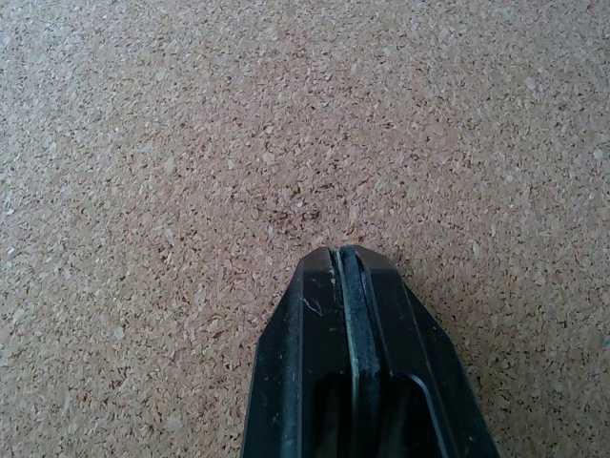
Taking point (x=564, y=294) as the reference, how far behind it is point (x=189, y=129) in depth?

Point (x=189, y=129) is more remote from the camera than point (x=564, y=294) by 2.9 cm.

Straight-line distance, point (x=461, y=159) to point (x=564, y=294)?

Measured in 3D, the distance from point (x=461, y=159) to point (x=564, y=294) is 4.6 cm.

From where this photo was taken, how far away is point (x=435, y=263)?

Point (x=435, y=263) is at a depth of 10.4 cm.

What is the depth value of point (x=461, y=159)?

From the look of it, point (x=461, y=159) is 11.3 cm from the camera.

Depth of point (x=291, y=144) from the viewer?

The camera is separated from point (x=291, y=144) by 12.1 cm.

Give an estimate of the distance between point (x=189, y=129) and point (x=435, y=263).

The actual distance between point (x=189, y=129) and point (x=435, y=263) is close to 9.0 cm.

